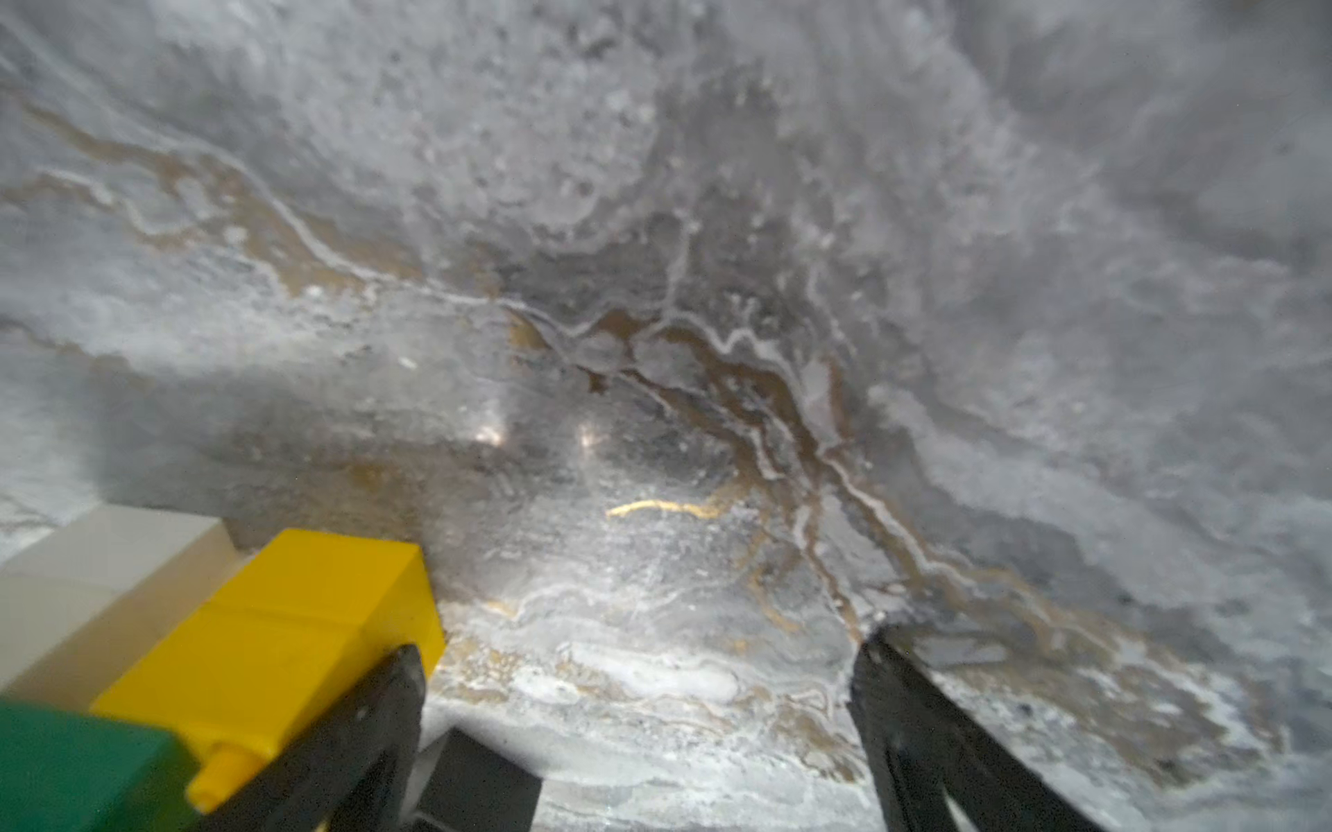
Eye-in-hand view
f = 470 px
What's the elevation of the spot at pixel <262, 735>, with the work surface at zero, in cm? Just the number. 3.6
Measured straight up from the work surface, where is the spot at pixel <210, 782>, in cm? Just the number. 4.1
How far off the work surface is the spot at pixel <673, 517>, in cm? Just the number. 0.0
